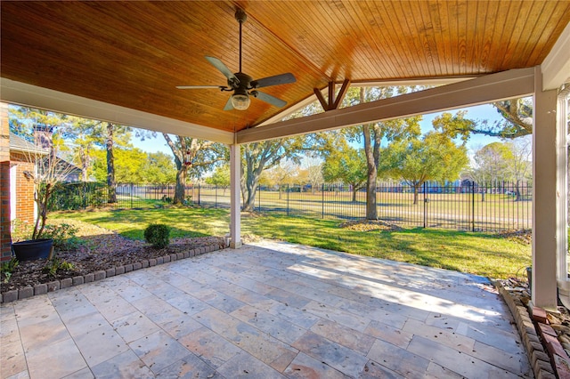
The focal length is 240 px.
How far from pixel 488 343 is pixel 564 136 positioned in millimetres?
2267

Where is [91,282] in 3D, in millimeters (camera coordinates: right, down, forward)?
(-2885, 1386, 3605)

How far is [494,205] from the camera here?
7723 mm

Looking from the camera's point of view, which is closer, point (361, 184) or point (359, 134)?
point (359, 134)

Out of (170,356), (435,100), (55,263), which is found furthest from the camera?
(55,263)

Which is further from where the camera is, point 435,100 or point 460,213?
point 460,213

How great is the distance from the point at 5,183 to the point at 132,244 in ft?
7.96

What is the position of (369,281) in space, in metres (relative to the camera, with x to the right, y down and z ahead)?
(1.26, 1.38, 3.62)

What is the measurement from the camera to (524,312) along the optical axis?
96.8 inches

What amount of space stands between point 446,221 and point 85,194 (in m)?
12.8

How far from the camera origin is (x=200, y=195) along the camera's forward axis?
12.1 metres

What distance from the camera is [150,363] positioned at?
1.93 m

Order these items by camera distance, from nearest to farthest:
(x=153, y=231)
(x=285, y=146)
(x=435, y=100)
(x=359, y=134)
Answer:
(x=435, y=100) < (x=153, y=231) < (x=359, y=134) < (x=285, y=146)

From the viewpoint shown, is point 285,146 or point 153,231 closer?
point 153,231

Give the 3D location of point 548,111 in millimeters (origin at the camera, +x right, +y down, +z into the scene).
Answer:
(2752, -815, 2531)

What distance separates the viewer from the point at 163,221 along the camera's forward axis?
837 centimetres

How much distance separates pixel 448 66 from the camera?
9.80 feet

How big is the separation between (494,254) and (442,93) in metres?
3.74

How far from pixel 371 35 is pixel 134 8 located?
2333 millimetres

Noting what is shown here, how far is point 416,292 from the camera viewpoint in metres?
3.23

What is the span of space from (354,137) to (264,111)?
576 cm

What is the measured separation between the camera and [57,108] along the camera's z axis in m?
3.16

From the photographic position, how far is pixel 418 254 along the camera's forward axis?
497 centimetres
